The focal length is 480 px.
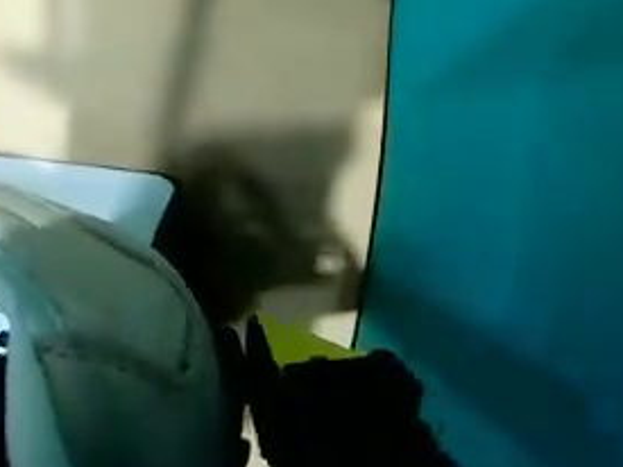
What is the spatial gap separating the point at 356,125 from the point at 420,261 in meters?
0.06

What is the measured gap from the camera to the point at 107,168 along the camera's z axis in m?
0.13

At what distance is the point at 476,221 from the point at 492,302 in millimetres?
22

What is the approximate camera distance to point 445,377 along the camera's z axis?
12.4cm

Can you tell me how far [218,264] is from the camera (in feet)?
0.52

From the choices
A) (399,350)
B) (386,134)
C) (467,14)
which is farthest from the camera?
(386,134)

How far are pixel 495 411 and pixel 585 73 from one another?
0.07 meters

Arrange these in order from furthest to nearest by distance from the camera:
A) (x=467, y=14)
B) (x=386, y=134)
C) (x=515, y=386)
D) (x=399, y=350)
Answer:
(x=386, y=134)
(x=399, y=350)
(x=467, y=14)
(x=515, y=386)

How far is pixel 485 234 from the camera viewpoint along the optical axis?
0.378 feet

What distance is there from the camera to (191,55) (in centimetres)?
14.6

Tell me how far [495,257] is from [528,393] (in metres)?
0.03

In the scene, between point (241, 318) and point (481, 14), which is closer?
point (481, 14)

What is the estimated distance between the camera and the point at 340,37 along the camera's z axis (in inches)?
6.36

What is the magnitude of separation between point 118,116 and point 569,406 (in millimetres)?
148

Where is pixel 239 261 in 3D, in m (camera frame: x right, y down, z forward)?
(-0.024, 0.010, 0.160)

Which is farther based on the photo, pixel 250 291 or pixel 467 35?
pixel 250 291

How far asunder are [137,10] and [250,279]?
0.10 m

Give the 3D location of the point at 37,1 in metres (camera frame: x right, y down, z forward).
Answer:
(-0.090, -0.076, 0.127)

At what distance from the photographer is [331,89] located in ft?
0.53

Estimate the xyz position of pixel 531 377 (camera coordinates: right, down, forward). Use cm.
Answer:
(4.9, 3.3, 9.4)

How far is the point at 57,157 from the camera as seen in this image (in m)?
0.14

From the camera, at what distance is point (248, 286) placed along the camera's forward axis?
6.37 inches

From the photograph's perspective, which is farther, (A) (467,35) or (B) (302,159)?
(B) (302,159)
